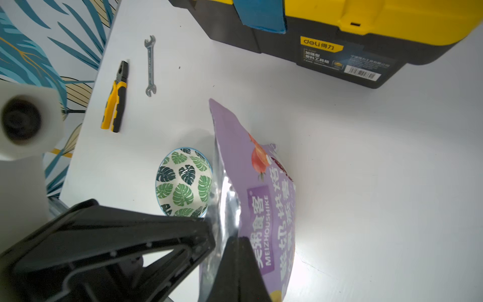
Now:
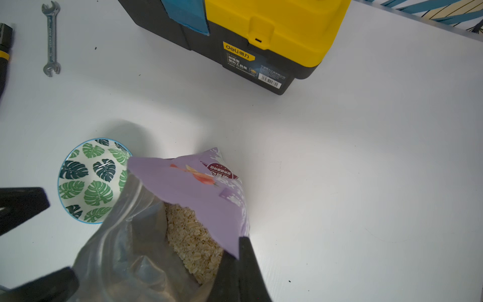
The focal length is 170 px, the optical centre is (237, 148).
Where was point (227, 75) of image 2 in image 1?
[302, 73]
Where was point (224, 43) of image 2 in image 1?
[302, 38]
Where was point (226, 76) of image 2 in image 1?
[301, 75]
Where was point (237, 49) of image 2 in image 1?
[318, 41]
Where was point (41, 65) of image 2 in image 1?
[144, 88]
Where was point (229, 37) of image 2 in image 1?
[311, 29]
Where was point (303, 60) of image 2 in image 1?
[432, 37]
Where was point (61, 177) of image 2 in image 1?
[157, 179]
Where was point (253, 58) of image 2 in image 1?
[341, 48]
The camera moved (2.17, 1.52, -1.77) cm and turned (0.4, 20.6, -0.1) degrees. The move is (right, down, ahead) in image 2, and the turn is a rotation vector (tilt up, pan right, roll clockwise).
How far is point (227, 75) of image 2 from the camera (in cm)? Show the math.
Same point in image 1: (302, 73)
Lens distortion: small, but non-square pixels can throw off triangulation
Depth ≈ 33.9 cm
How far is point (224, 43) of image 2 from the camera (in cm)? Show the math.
Same point in image 1: (302, 38)
Lens distortion: small, but non-square pixels can throw off triangulation
Depth ≈ 26.1 cm
